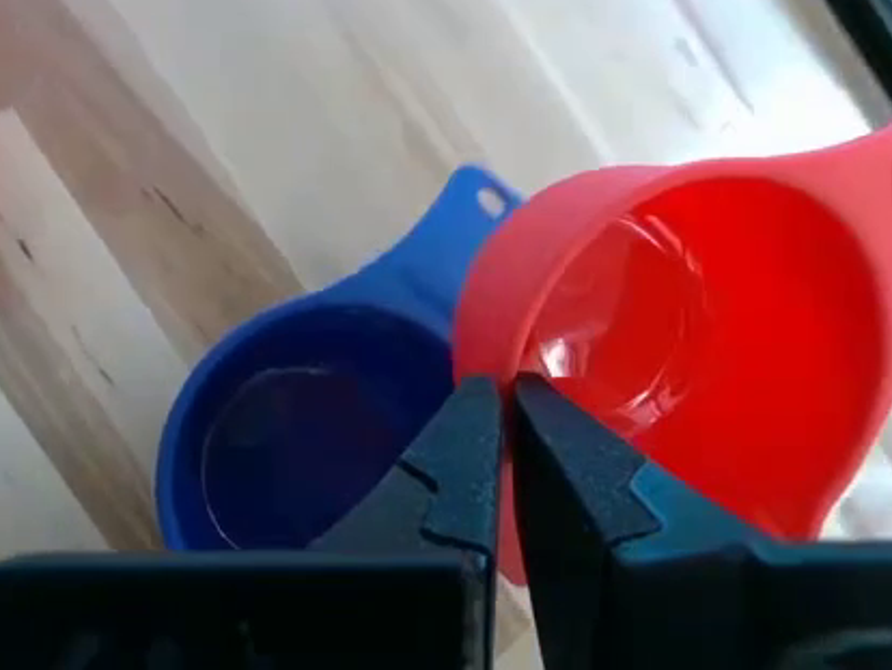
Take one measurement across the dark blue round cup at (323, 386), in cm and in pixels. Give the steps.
Actual size ≈ 13.7 cm
Opposite edges: (166, 543), (514, 196)
Apparent size = sqrt((514 - 166)^2 + (543 - 196)^2) = 491 px
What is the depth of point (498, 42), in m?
0.282
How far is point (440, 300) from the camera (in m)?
0.190
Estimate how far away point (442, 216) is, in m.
0.202
